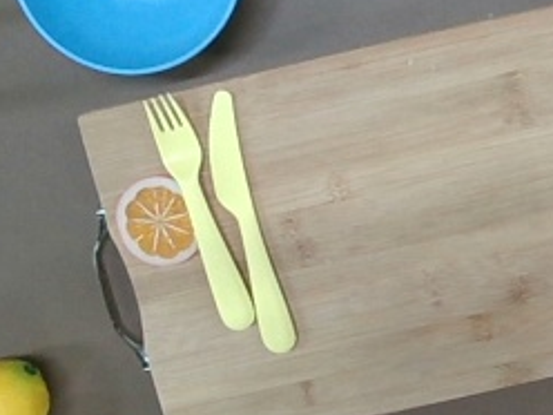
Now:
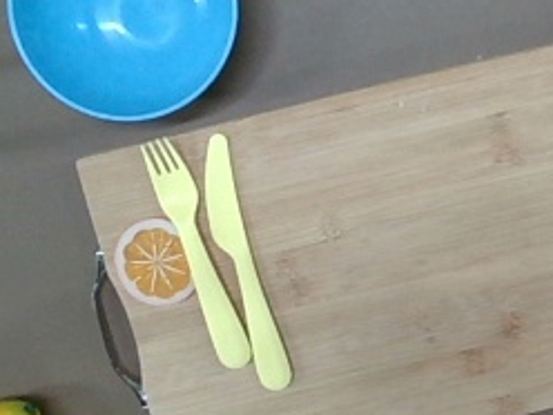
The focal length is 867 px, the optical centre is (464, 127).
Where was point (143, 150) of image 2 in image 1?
[146, 106]
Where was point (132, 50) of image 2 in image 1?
[135, 2]
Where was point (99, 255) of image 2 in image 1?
[100, 214]
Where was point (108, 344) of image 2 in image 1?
[109, 304]
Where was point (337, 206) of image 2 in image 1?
[344, 166]
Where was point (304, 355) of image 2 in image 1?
[309, 318]
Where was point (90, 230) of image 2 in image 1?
[91, 188]
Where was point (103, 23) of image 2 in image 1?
out of view
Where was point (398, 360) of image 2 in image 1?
[404, 324]
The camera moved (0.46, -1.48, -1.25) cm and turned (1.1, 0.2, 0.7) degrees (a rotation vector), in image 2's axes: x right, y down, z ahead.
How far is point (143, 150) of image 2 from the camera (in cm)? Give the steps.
Match in image 1: (146, 106)
Lens distortion: small
With the camera's turn undone = (146, 106) rotated by (-1.1, -0.2, -0.7) degrees = (143, 127)
Shift in y = 127 - 150 = -23 px
Pixels from centre = 127 - 127 = 0 px
Depth = (focal length * move down - pixels from centre * move ahead) / shift = (867 * (-1.48) - 0 * (-1.25)) / (-23) = (-1283.16 - 0) / (-23) = -1283.16 / (-23) = 55.8 cm
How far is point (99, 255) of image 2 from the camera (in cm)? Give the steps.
Match in image 1: (100, 214)
Lens distortion: small
With the camera's turn undone = (100, 214) rotated by (-1.1, -0.2, -0.7) degrees = (97, 235)
Shift in y = 235 - 255 = -20 px
Pixels from centre = 235 - 127 = 108 px
Depth = (focal length * move down - pixels from centre * move ahead) / shift = (867 * (-1.48) - 108 * (-1.25)) / (-20) = (-1283.16 - (-135)) / (-20) = -1148.16 / (-20) = 57.4 cm
